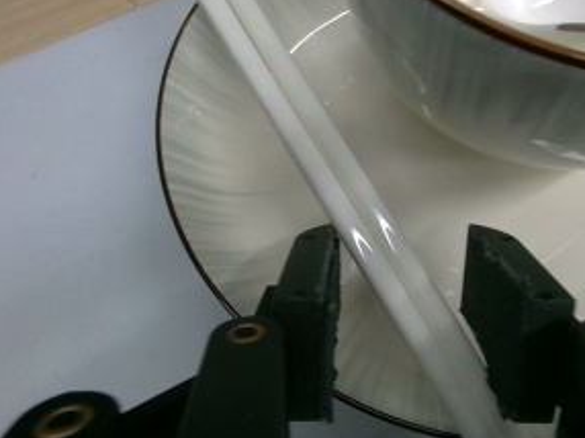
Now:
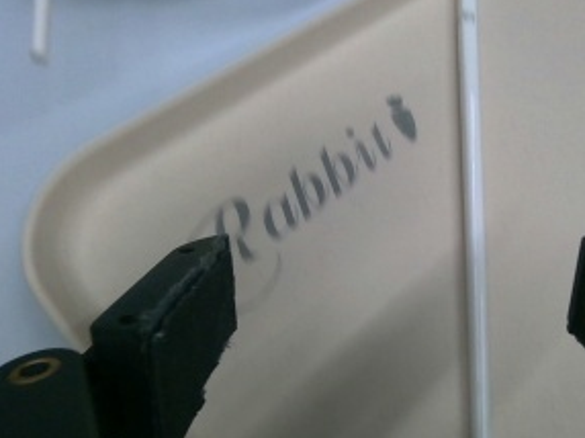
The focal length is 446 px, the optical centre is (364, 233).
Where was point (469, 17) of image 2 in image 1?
out of view
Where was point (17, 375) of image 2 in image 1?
on the gripper
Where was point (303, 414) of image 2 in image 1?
out of view
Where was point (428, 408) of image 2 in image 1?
out of view
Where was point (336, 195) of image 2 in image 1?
out of view
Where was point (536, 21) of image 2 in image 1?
out of view
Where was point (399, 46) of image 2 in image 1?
out of view
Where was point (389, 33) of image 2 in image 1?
out of view
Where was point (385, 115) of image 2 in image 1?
out of view
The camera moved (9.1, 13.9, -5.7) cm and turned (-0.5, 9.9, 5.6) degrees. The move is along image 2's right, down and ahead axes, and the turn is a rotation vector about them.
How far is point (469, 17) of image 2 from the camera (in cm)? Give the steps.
In image 1: out of view, so can't triangulate
Estimated depth ≈ 19.7 cm
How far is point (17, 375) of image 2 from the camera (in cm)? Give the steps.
In image 1: it moves with the camera, so can't triangulate
Estimated depth ≈ 6.0 cm
